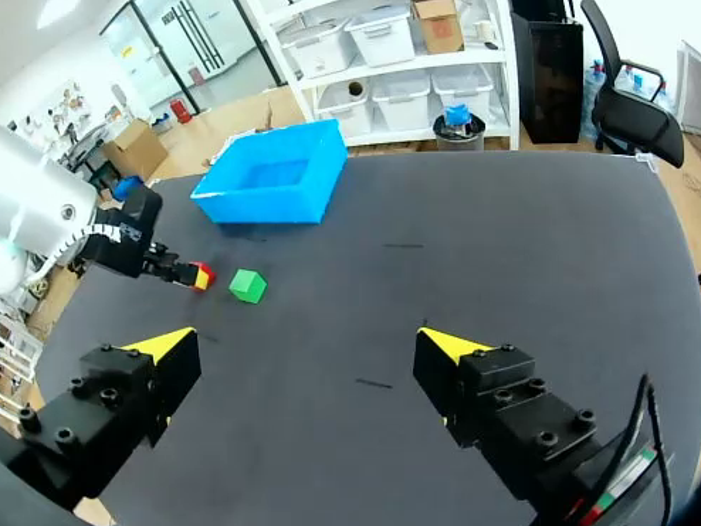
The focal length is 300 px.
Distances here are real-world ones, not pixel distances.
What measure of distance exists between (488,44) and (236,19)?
3.034 metres

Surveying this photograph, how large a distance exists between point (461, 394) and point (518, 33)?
68.70 inches

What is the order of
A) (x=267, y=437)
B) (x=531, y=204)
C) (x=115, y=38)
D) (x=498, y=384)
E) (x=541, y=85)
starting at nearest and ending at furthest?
(x=498, y=384) → (x=267, y=437) → (x=531, y=204) → (x=541, y=85) → (x=115, y=38)

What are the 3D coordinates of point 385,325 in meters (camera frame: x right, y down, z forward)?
(0.035, 0.063, 0.297)

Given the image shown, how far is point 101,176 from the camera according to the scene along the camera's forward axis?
9.085 ft

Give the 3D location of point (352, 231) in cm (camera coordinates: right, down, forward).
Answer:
(0.3, -4.0, 38.5)

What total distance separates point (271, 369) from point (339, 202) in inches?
9.77

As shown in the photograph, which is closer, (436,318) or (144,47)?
(436,318)

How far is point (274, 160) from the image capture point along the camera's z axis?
0.536m

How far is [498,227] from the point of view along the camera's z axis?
318mm

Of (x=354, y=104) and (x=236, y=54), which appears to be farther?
(x=236, y=54)

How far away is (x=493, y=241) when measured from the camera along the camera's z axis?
1.017 feet

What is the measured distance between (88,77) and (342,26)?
439.9 centimetres

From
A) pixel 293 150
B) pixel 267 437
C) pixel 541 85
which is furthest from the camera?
pixel 541 85

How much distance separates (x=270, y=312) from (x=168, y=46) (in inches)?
174.07

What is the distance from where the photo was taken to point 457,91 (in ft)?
3.888

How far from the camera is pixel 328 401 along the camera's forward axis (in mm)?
265

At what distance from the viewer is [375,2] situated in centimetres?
120.8

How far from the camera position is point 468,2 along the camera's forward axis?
107.2cm

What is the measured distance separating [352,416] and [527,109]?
69.08 inches

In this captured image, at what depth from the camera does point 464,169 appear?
0.388m

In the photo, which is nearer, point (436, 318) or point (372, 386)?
point (372, 386)

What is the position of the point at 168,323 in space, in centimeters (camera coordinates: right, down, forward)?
(-26.7, 9.9, 38.3)
